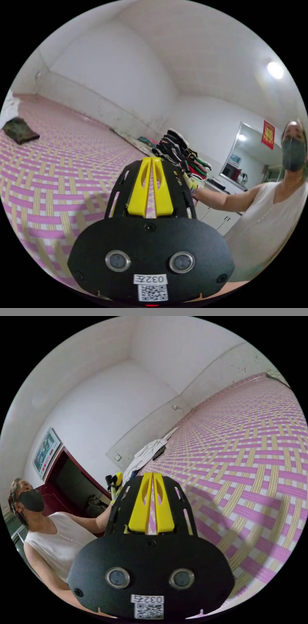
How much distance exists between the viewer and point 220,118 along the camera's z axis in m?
2.09

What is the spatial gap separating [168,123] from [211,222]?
316.3cm

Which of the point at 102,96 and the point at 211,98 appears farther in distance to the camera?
the point at 211,98

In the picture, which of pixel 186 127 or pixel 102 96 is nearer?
pixel 102 96

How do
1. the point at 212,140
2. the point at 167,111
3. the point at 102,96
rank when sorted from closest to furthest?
1. the point at 102,96
2. the point at 212,140
3. the point at 167,111

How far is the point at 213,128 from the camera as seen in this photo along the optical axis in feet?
7.22

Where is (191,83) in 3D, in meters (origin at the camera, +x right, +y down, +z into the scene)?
(1.212, -2.418, 2.204)

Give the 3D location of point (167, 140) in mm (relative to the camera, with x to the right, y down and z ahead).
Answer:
(189, -267, 1404)

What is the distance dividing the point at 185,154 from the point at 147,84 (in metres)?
2.18

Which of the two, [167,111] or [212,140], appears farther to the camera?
[167,111]

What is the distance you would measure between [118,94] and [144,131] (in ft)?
4.41

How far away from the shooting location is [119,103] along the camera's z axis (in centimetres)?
189.0

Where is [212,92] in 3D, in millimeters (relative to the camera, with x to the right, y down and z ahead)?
(1821, -2023, 2043)

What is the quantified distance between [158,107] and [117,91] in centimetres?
144.4

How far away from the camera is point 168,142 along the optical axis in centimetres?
136.3

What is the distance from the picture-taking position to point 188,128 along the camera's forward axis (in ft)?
8.58

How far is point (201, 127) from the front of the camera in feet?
7.90

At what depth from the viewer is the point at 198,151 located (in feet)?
7.80

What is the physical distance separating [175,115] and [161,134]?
0.86 m

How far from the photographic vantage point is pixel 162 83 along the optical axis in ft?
7.58

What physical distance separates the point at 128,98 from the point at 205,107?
2.34m

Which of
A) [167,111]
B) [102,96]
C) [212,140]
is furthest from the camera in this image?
[167,111]

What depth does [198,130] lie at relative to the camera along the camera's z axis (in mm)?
2436
